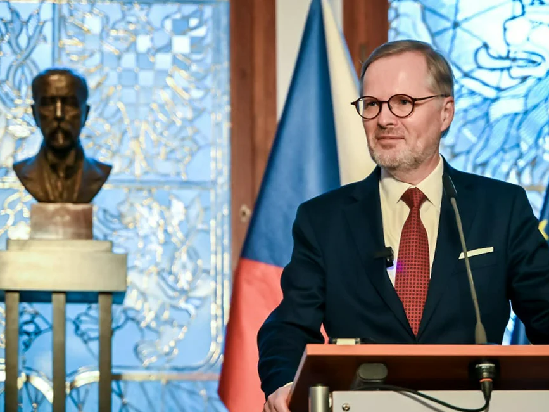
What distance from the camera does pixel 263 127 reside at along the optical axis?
7.72m

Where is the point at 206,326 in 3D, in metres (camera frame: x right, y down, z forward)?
(-0.26, 0.46, 7.54)

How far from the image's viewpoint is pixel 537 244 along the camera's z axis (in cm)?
425

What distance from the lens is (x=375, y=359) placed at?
8.89 feet

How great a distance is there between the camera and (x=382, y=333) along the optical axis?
13.5 feet

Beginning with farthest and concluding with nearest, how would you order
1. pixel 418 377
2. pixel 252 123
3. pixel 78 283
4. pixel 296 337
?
pixel 252 123 > pixel 78 283 > pixel 296 337 > pixel 418 377

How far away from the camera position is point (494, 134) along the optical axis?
315 inches

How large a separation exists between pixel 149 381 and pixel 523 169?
179 centimetres

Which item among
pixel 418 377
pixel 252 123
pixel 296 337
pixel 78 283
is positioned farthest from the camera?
pixel 252 123

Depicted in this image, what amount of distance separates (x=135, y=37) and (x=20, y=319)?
124 cm

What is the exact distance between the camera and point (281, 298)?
6697mm

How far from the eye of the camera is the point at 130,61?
25.5ft

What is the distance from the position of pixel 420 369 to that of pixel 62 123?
12.7 ft

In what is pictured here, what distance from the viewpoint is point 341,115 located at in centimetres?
700

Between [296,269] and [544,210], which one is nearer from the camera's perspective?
[296,269]

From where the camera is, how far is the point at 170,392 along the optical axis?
24.5 feet

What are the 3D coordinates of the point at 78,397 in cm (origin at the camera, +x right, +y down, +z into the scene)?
(-73, 71, 736)

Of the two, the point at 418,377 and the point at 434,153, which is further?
the point at 434,153

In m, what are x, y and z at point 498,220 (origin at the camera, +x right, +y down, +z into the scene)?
(0.49, 0.03, 4.28)

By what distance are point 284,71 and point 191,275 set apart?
88 centimetres

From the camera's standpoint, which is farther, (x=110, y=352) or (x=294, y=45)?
(x=294, y=45)

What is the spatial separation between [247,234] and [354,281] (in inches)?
104

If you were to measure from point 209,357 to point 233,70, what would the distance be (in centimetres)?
115
